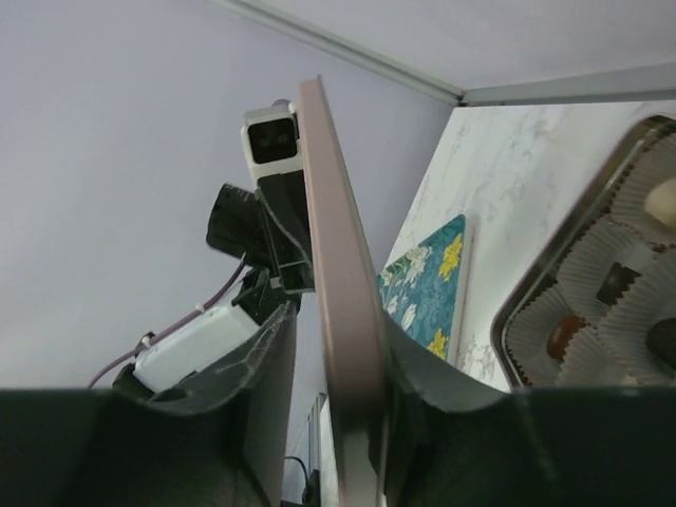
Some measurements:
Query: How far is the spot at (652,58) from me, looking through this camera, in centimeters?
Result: 33.3 cm.
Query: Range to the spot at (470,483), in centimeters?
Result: Looks like 4.2 cm.
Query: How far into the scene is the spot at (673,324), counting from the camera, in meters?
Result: Estimated at 0.216 m.
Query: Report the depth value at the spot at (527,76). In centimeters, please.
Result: 51.7 cm or so.
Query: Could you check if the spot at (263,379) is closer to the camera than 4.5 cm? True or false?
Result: False
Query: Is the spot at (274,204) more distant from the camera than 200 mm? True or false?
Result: True
